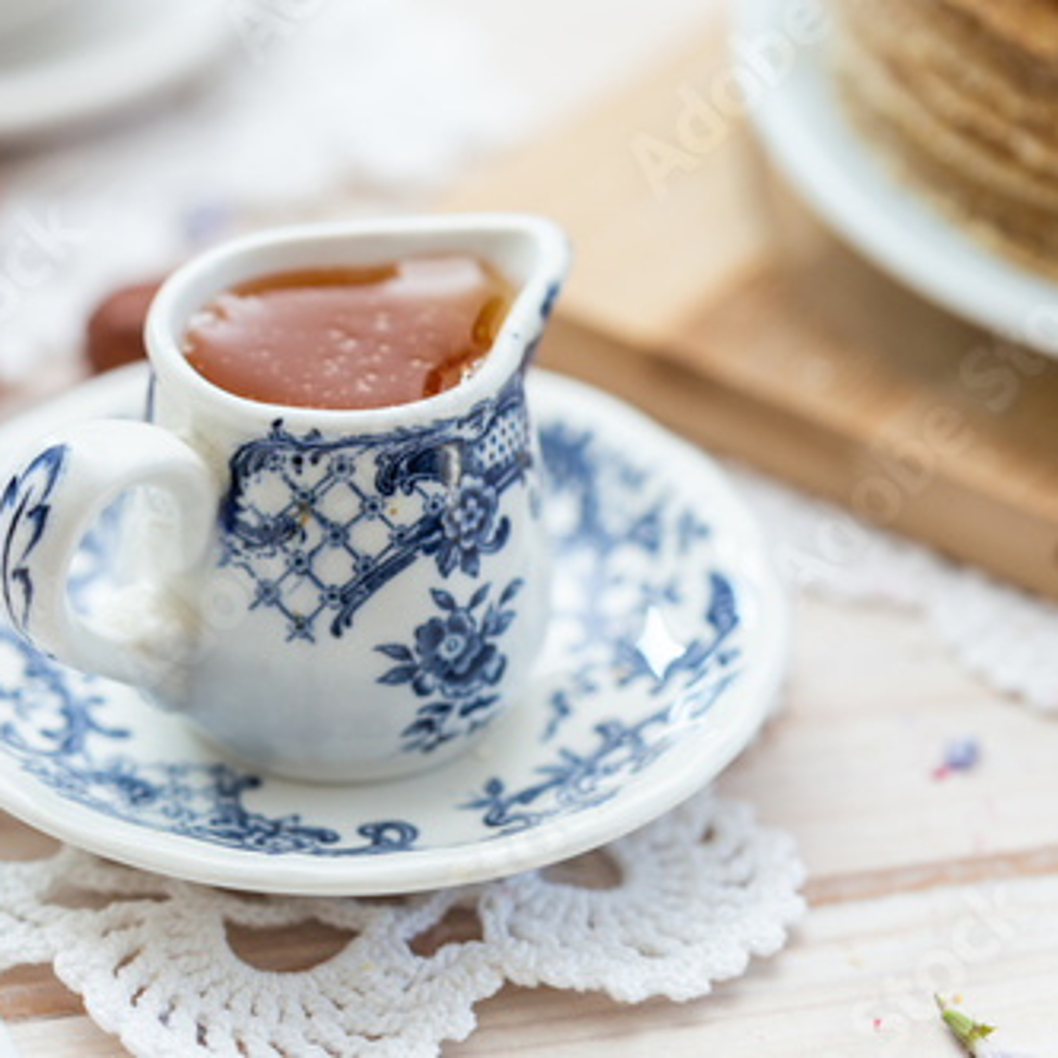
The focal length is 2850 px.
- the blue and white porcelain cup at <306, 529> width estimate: 2.6 inches
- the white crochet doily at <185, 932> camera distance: 13.2 inches
